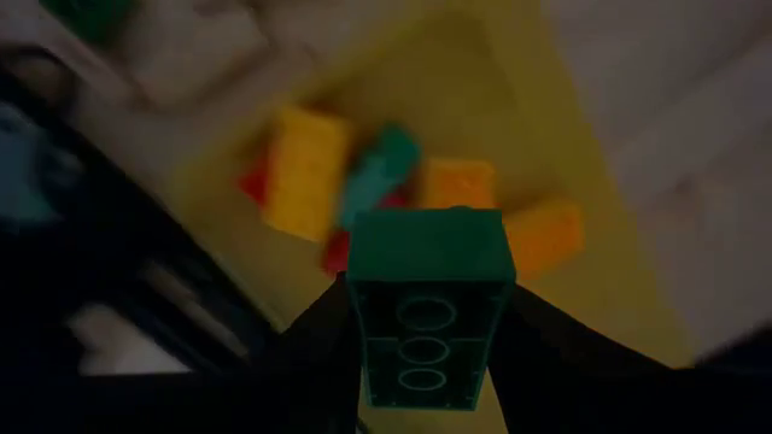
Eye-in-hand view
[request] If a portrait-mode effect kept the foreground crisp and blurred the background, which of the green block located at (430, 277) or the orange block located at (545, 228) would end up sharper?
[reply] The green block.
[request] Suppose we store range-from-camera for the green block located at (430, 277) and the orange block located at (545, 228). Which gets the maximum of the two ranges, the green block located at (430, 277) or the orange block located at (545, 228)?
[reply] The orange block.
